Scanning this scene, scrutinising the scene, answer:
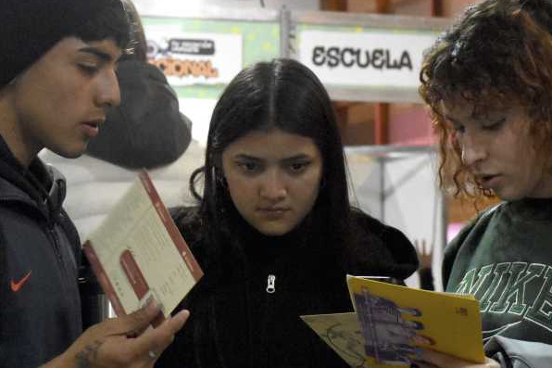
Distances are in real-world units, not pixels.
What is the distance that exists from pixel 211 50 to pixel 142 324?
4.13 metres

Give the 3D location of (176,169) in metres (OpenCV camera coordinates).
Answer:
(-0.33, -0.05, 3.44)

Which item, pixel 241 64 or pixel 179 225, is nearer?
pixel 179 225

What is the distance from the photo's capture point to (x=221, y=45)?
5.34 meters

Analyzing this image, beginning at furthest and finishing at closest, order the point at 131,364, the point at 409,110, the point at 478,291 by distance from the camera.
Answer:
the point at 409,110
the point at 478,291
the point at 131,364

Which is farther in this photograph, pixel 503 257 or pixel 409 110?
pixel 409 110

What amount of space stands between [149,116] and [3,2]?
1687 mm

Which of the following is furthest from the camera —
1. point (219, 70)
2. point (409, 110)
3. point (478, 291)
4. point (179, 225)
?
point (409, 110)

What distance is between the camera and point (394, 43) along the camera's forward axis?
5884 mm

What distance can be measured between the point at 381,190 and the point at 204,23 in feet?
4.87

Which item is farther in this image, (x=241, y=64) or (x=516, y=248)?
(x=241, y=64)

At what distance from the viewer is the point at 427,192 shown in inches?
231

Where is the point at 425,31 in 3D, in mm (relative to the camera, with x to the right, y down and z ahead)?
(860, -878, 5995)

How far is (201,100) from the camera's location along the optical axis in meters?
5.36

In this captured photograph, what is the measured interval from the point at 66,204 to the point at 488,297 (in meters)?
1.91

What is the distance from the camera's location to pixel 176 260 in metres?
1.27

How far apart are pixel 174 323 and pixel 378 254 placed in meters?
0.84

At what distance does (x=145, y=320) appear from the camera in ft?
4.20

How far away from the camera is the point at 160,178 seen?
341 centimetres

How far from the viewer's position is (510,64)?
1674 millimetres

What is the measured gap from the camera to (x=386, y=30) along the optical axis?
232 inches

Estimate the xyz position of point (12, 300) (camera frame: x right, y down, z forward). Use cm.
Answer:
(-35, 16, 137)

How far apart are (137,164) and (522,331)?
6.38 ft
